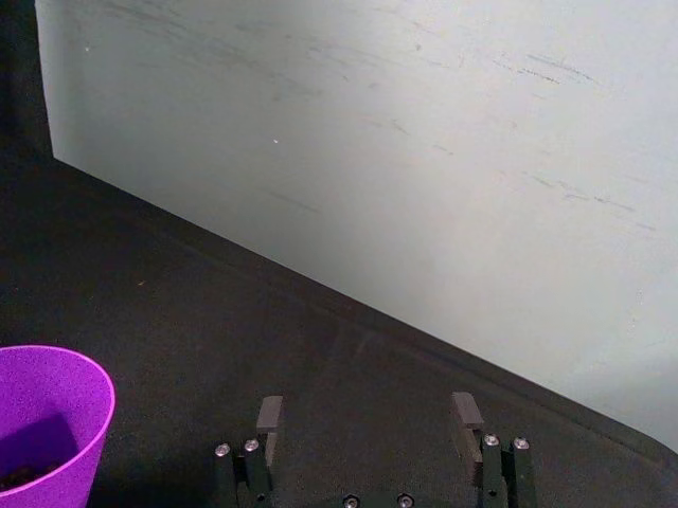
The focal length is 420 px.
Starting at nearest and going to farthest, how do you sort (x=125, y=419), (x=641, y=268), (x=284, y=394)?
(x=125, y=419) < (x=284, y=394) < (x=641, y=268)

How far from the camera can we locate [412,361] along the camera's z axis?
368 millimetres

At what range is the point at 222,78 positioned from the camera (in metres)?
0.697

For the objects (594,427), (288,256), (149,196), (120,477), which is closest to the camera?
(120,477)

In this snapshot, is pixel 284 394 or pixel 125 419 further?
pixel 284 394

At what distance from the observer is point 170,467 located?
24.0cm

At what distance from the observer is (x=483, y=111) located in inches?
23.36

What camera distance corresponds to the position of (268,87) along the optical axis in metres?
0.678

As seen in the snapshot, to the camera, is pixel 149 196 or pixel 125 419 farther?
pixel 149 196

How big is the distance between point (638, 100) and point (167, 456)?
649 mm

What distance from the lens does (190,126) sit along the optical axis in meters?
0.750

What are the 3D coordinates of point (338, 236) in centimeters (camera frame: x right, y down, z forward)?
(0.0, -3.2, 73.6)

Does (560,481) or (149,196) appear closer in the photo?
(560,481)

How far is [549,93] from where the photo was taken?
1.840 feet

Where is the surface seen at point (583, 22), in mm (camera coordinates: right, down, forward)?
(308, -293, 521)

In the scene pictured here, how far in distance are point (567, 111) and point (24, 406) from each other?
0.643m

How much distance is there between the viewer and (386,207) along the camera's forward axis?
689 millimetres

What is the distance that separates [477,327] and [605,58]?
432 mm

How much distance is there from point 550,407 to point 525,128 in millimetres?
387

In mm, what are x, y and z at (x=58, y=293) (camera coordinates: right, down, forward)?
(-217, 30, 321)

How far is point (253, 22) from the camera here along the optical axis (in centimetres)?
64.9

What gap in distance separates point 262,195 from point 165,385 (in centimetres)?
51.4

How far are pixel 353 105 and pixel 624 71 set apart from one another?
0.362 metres
